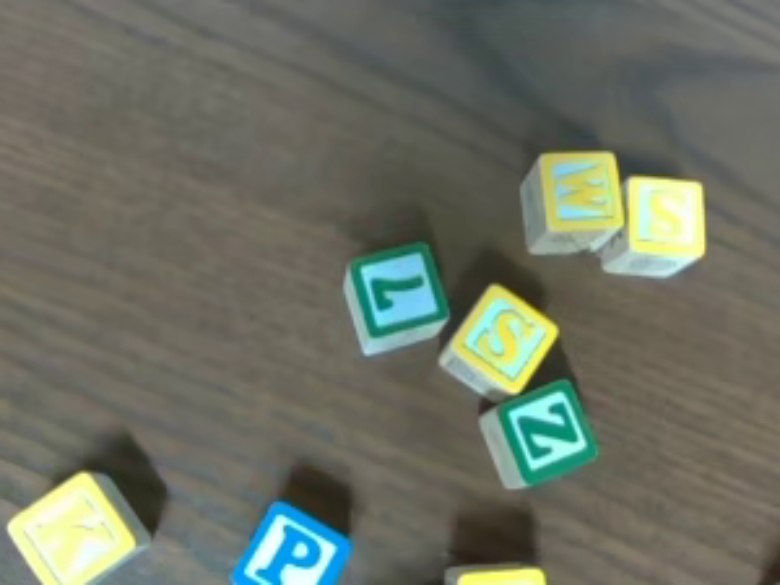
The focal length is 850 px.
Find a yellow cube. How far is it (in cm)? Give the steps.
Location: (500, 347)
Opposite edges: (464, 322), (533, 368)
Span in pixels = sqrt((533 - 464)**2 + (368 - 322)**2) = 83 px
Actual span ~ 2.9 cm
Depth = focal length * actual span / span in pixels = 850 * 2.9 / 83 = 29.7 cm
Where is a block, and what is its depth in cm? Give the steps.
Location: (79, 531)
Opposite edges: (28, 566), (123, 502)
Span in pixels = sqrt((123 - 28)**2 + (566 - 502)**2) = 115 px
Actual span ~ 3.4 cm
Depth = focal length * actual span / span in pixels = 850 * 3.4 / 115 = 25.1 cm
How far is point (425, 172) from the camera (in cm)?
34.0
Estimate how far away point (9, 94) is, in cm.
32.3
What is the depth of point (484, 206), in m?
0.341
